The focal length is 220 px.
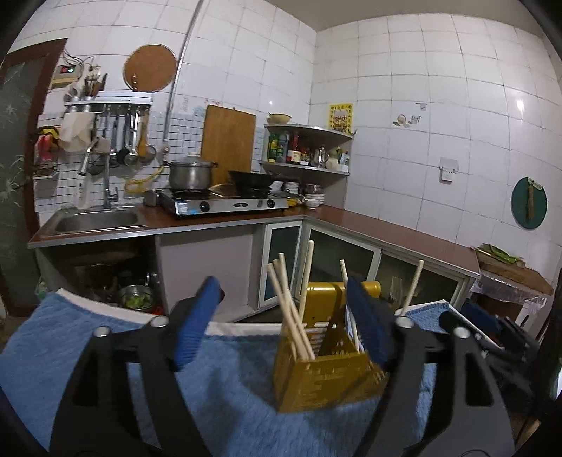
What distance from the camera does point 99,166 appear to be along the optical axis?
0.904 m

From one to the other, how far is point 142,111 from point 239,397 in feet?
4.674

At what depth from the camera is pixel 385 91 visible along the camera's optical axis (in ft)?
4.545

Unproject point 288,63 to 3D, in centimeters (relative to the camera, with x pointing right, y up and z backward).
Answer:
(7.4, 151.6, -164.7)

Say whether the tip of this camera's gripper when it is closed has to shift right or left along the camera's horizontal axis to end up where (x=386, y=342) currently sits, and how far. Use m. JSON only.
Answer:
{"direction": "right", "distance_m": 0.040}

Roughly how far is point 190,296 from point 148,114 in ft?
3.632

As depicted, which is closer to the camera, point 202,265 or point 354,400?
point 354,400

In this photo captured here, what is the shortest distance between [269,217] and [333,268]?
0.509 metres

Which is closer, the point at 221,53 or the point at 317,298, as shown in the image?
the point at 317,298

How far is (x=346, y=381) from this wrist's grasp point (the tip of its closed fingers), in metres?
0.177

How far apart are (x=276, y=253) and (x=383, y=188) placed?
970mm

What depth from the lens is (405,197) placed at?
141.6 cm

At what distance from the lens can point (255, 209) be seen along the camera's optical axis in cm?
120.2

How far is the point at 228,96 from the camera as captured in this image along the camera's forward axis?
1.393 meters

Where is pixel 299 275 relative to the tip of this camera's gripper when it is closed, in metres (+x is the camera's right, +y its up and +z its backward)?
(0.130, -0.320, -1.346)

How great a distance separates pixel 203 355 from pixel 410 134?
1739 millimetres

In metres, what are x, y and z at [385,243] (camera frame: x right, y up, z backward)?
(0.530, -0.099, -1.012)

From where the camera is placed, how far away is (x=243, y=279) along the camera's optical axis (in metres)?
1.297

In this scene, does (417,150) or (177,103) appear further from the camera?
(417,150)

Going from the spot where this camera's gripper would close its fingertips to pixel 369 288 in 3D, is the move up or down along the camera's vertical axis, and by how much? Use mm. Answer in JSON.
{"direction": "down", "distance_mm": 48}

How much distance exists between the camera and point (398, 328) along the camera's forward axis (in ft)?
0.230

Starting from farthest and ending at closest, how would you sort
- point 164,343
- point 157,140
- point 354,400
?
point 157,140, point 354,400, point 164,343

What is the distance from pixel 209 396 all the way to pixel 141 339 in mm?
244

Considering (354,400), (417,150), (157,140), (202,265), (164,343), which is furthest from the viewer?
(417,150)

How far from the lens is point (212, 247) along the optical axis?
107.4 cm

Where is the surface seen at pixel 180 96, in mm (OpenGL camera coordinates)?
(-671, 851, -1157)

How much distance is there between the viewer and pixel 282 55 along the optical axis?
1577 millimetres
